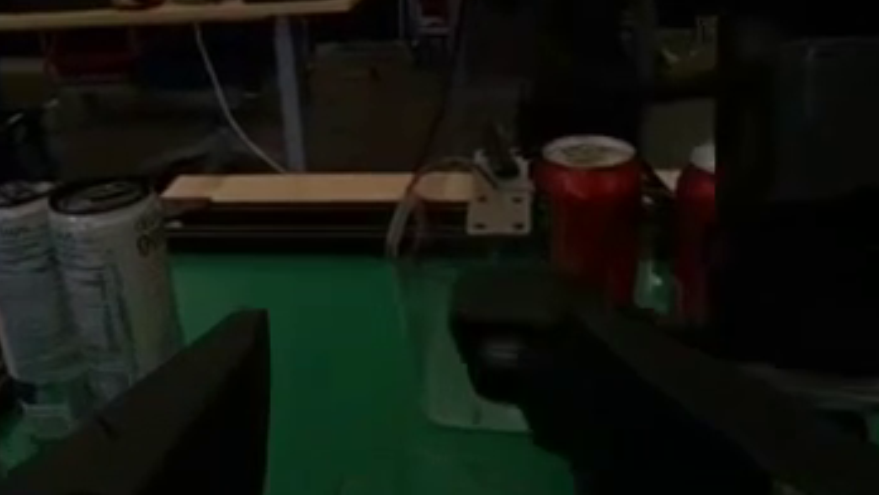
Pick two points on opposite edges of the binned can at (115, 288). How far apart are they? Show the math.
Actual span ~ 5.5 cm
Opposite edges: (65, 299), (169, 278)
Apparent span = sqrt((169 - 65)**2 + (299 - 278)**2) = 106 px
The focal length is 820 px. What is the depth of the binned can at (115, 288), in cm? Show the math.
Distance = focal length * actual span / apparent span = 820 * 5.5 / 106 = 42.5 cm
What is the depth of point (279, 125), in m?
2.929
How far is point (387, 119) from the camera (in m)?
3.349
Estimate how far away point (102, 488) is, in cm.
6.1
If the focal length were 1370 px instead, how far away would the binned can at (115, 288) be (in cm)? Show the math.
Distance = focal length * actual span / apparent span = 1370 * 5.5 / 106 = 71.1 cm
